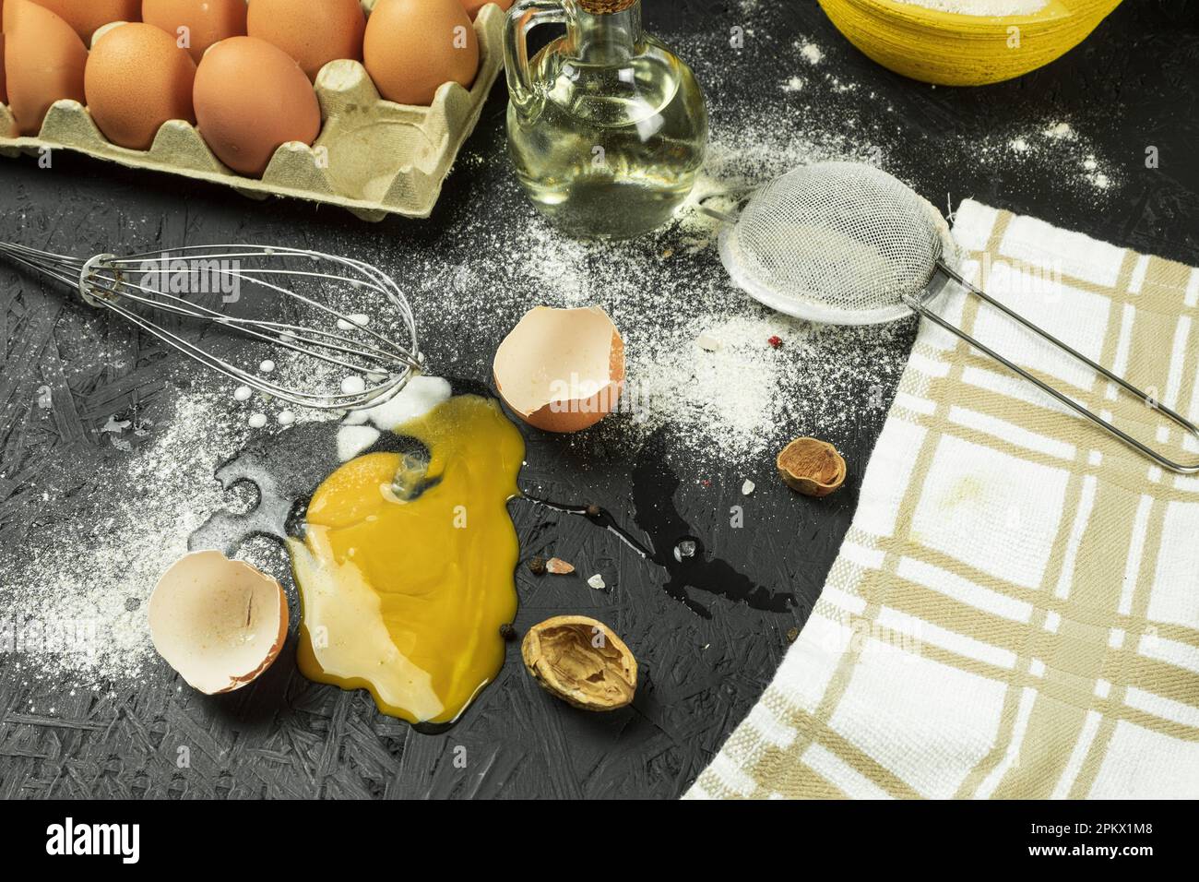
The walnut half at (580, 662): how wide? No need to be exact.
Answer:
~0.03 meters
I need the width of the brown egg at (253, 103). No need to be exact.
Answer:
~0.04 meters
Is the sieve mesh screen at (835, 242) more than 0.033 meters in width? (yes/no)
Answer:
Yes
